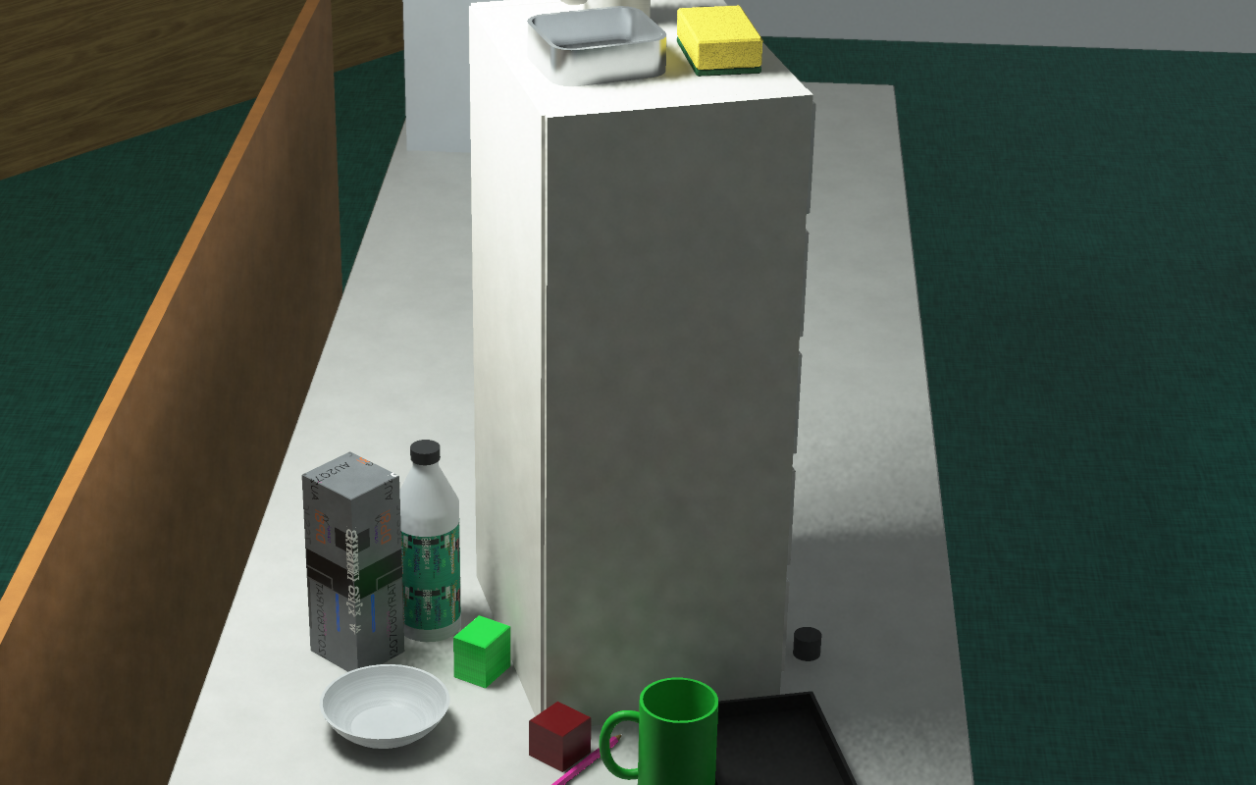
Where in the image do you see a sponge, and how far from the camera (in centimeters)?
[719, 40], 222.3 centimeters

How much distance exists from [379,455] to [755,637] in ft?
2.120

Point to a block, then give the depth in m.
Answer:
(482, 652), 2.484 m

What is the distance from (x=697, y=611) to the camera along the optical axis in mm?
2422

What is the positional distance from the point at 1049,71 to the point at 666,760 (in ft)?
15.541

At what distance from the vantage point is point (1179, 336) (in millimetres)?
5324

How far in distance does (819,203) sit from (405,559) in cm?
125.2

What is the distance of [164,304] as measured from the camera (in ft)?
9.660

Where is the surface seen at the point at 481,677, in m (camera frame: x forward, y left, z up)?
(2.500, 0.147, -0.285)

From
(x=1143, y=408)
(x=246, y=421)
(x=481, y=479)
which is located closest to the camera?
(x=481, y=479)

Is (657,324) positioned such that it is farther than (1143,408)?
No

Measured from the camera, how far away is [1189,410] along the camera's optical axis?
502.6 cm

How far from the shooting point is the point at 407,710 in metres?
2.461

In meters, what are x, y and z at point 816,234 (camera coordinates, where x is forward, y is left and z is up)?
(3.502, -0.265, 0.222)

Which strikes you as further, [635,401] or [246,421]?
[246,421]

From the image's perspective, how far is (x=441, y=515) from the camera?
98.90 inches

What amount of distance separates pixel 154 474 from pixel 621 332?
33.92 inches

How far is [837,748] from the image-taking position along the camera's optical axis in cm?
239.0

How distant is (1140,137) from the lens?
632.0cm
